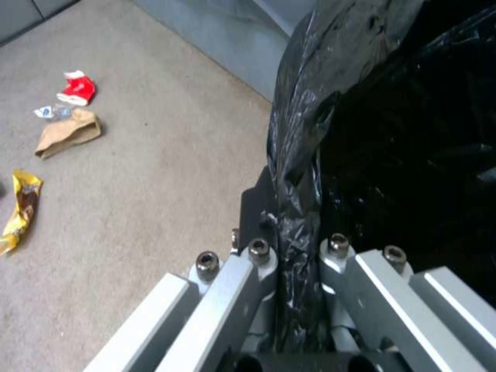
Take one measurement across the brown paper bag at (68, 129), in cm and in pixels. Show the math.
True size: about 18.8 cm
Opposite edges: (38, 142), (98, 118)
Apparent size = sqrt((98 - 38)^2 + (142 - 118)^2) = 65 px
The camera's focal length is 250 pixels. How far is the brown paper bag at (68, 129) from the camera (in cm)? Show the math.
Depth = focal length * true size / apparent size = 250 * 18.8 / 65 = 72.3 cm
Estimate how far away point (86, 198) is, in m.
0.643
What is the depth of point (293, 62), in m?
0.126
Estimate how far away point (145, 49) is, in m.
0.960
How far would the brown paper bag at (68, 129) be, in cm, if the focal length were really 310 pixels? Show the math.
Depth = focal length * true size / apparent size = 310 * 18.8 / 65 = 89.7 cm
